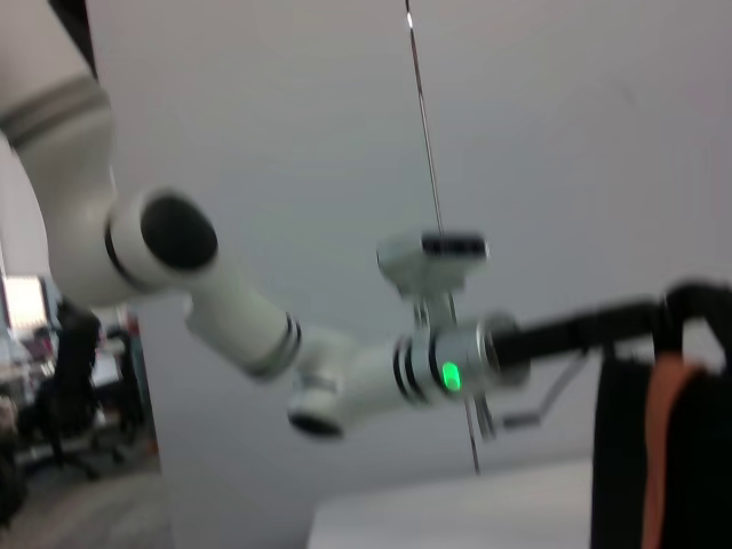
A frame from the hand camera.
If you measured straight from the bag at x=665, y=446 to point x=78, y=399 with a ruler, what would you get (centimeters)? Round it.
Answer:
about 377 centimetres
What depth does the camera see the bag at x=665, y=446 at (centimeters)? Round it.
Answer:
about 32 centimetres
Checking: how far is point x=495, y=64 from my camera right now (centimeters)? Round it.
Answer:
about 82 centimetres
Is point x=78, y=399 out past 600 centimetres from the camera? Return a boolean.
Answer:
false
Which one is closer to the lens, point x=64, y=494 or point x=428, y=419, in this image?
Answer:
point x=428, y=419
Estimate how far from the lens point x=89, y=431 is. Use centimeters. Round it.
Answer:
about 390 centimetres
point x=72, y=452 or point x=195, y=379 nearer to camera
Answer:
point x=195, y=379
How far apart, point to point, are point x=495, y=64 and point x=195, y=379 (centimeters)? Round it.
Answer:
about 52 centimetres
